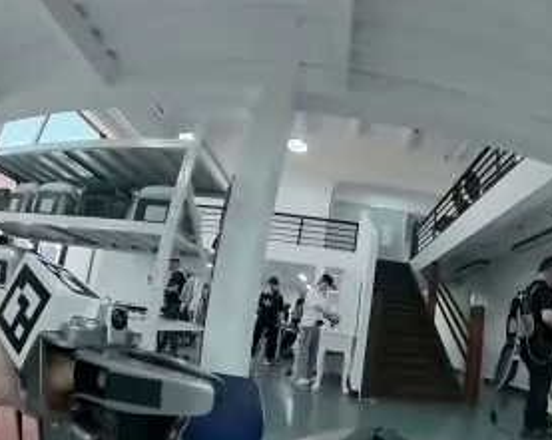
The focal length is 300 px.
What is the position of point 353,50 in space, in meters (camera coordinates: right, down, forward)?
(0.461, -1.182, 1.963)

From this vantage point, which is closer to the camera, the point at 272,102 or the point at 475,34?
the point at 475,34

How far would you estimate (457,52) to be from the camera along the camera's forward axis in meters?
1.656

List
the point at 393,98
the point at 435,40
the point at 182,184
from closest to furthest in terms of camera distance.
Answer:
the point at 182,184 → the point at 435,40 → the point at 393,98

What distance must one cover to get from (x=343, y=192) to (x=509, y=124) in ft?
17.107

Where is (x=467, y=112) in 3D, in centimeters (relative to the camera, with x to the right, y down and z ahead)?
(133.2, -86.5, 190.6)

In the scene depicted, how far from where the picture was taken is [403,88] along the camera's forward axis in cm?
202.7

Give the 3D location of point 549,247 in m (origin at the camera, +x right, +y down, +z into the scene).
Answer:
(3.837, 0.233, 3.128)

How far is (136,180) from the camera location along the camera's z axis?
2094mm

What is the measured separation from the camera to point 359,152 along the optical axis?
7.275 meters

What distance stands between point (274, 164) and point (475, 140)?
5.036 ft

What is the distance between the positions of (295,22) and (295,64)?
1.154 feet

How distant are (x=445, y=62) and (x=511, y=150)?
0.892 meters

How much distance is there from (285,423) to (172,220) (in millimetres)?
1879

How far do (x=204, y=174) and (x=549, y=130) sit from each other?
99.66 inches

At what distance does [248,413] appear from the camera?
4.021 feet

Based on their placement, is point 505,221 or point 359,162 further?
point 359,162

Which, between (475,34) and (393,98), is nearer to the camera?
(475,34)

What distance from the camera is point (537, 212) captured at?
2887 mm

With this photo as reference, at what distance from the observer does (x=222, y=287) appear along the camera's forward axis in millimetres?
1720

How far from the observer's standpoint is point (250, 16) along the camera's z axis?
1944 mm

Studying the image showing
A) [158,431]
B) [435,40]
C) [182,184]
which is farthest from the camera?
[435,40]

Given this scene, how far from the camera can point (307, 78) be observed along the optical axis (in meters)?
2.168
